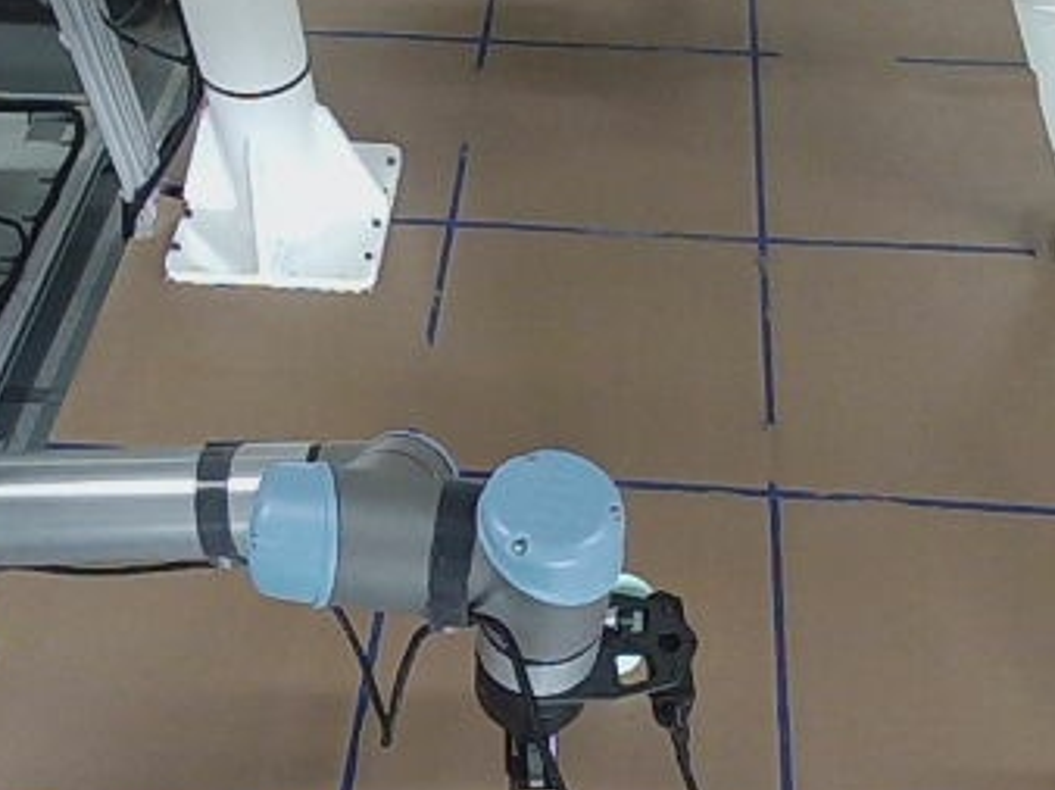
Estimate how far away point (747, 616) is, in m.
1.15
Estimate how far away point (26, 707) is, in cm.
109.3
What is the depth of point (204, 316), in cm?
138.7
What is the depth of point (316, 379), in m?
1.33
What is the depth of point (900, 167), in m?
1.56
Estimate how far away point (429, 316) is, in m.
1.39
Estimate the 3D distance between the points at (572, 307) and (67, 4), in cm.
63.8
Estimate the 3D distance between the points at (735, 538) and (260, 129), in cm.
70.5
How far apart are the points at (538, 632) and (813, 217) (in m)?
1.04
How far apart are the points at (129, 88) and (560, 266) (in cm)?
54.8
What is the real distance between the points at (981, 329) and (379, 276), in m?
0.73
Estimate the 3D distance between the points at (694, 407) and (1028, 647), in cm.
43.4
